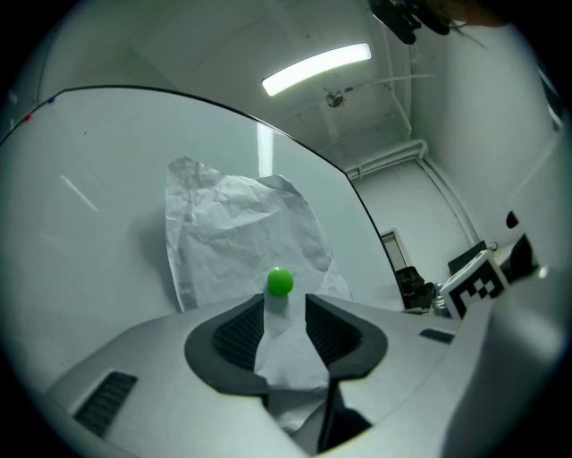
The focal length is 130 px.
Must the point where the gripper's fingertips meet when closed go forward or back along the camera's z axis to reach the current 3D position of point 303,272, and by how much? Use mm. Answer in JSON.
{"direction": "forward", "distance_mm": 51}

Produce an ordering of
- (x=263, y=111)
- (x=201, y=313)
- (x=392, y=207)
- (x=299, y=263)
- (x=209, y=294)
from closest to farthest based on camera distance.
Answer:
1. (x=201, y=313)
2. (x=209, y=294)
3. (x=299, y=263)
4. (x=263, y=111)
5. (x=392, y=207)

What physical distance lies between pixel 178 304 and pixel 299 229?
16.3 centimetres

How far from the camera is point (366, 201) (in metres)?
1.881

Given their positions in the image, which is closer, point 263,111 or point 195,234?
point 195,234

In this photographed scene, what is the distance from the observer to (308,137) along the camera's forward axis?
1.824 m

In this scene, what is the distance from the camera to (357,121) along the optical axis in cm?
161.2

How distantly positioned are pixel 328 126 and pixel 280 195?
2196mm

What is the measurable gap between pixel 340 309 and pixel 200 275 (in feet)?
0.337

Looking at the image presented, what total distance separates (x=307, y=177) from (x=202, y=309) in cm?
28.6

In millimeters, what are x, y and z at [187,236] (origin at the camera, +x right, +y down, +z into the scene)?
(-81, 7, 97)

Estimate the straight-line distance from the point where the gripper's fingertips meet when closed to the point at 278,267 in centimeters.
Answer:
3.4

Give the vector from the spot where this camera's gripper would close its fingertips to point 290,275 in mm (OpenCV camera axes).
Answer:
(-3, -4, 28)

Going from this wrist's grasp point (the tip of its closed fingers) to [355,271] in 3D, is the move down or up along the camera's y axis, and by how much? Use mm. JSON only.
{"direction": "down", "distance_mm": 28}

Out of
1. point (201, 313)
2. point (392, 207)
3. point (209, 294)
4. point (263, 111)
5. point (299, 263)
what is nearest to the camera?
point (201, 313)

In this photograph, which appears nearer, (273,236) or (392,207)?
(273,236)

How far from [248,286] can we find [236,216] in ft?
0.237

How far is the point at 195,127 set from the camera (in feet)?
0.489

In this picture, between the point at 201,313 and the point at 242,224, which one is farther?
the point at 242,224

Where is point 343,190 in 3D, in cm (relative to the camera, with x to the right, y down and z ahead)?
(17.8, -11.5, 38.7)

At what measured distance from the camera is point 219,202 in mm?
132

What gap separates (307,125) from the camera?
5.429ft

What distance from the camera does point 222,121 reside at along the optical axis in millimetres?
197

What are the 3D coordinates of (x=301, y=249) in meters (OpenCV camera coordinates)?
(0.021, 0.028, 0.177)

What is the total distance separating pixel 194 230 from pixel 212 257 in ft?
0.092

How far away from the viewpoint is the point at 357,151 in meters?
1.949

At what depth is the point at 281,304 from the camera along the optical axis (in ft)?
0.405
